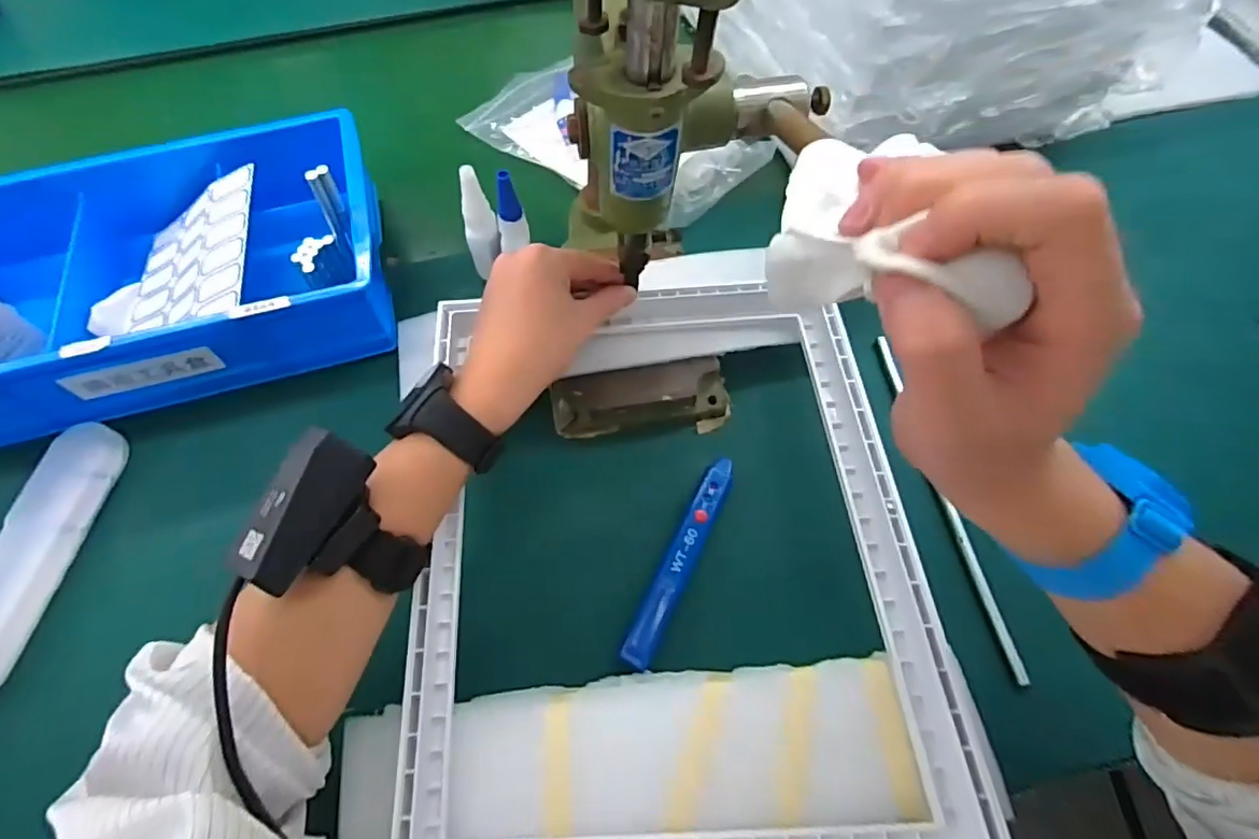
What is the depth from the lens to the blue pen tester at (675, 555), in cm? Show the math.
Edge pixels: (727, 459), (628, 670)
Actual size parallel to the image plane ≈ 14.8 cm
Size in the image = √((727 − 628)² + (670 − 459)²) = 233 px
Focal length ≈ 610 px
Depth = focal length × actual size ÷ size in the image = 610 × 14.8 ÷ 233 = 38.7 cm
